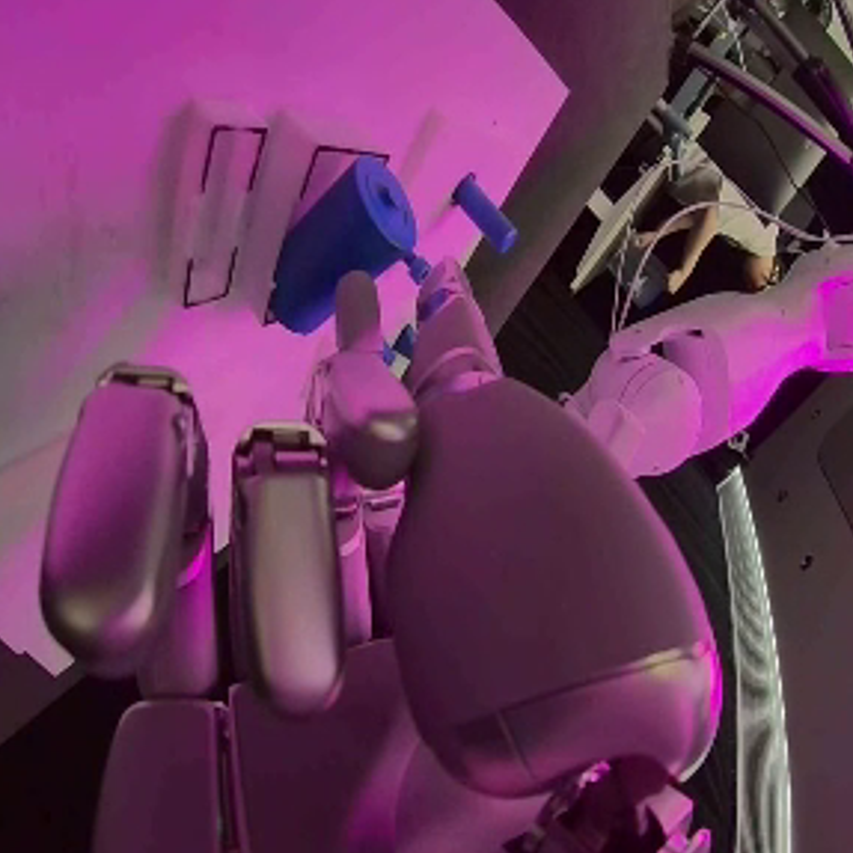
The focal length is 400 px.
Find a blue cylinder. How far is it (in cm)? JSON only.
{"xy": [361, 221], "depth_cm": 11.9}
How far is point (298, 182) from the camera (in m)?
0.117
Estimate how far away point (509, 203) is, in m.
0.344
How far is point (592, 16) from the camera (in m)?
0.216
